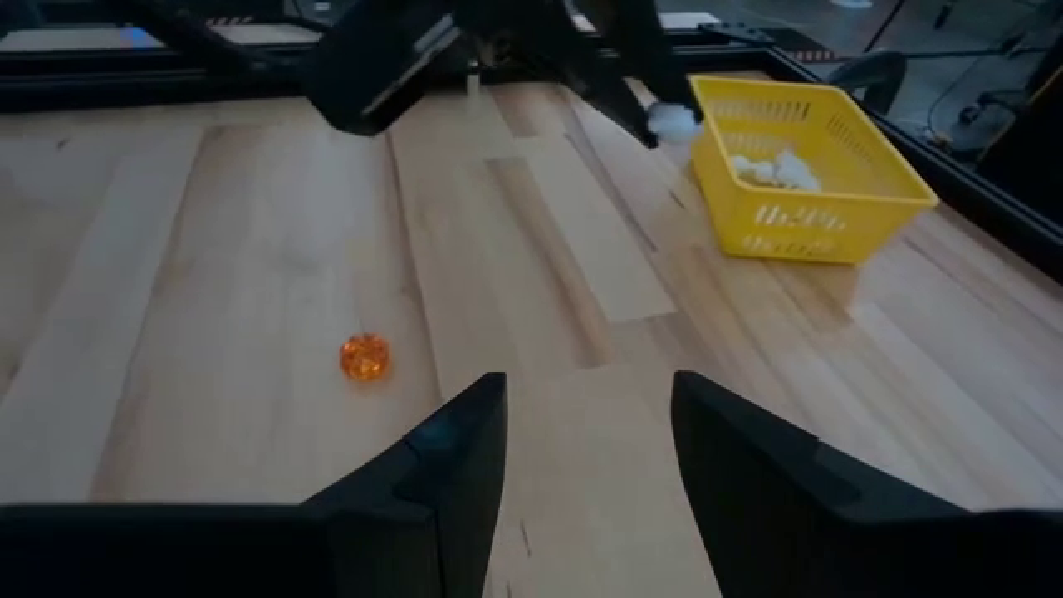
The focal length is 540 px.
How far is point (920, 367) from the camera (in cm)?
27.8
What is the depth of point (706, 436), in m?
0.088
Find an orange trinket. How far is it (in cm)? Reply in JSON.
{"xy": [362, 356], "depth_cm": 25.2}
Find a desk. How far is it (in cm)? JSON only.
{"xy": [218, 235], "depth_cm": 31.8}
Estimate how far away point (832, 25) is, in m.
3.207
